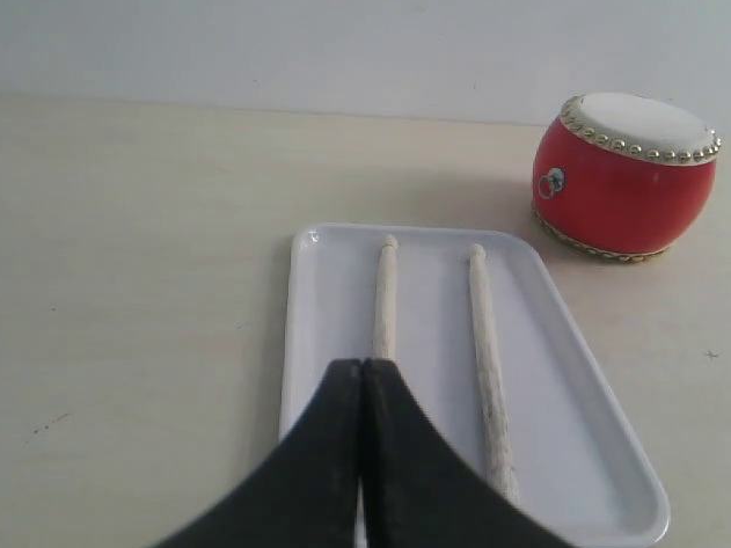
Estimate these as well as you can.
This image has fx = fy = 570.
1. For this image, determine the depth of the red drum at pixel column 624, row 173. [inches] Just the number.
16.7
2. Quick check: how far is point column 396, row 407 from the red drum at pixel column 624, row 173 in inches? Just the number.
15.4
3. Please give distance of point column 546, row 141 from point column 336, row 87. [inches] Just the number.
10.4
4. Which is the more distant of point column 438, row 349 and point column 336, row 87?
point column 336, row 87
